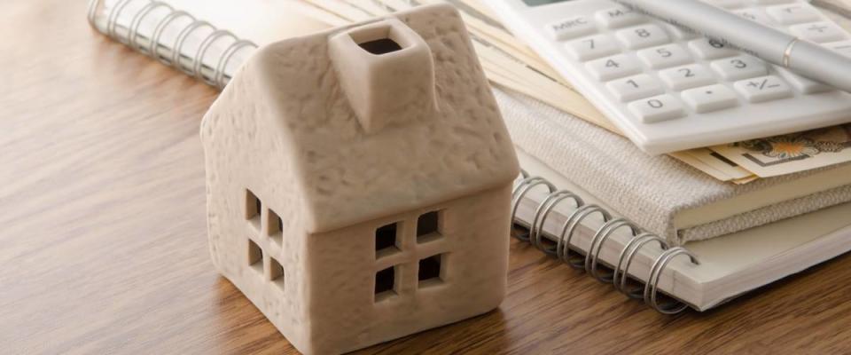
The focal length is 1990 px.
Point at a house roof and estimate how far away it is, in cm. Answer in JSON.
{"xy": [391, 149], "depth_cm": 43.2}
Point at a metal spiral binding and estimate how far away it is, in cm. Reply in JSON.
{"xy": [597, 241], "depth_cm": 48.1}
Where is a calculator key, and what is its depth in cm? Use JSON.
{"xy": [710, 98], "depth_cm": 50.1}
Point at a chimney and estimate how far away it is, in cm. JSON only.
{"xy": [385, 73], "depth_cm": 42.5}
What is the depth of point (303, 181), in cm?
42.4
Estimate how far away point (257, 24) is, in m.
0.585
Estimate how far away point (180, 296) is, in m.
0.477
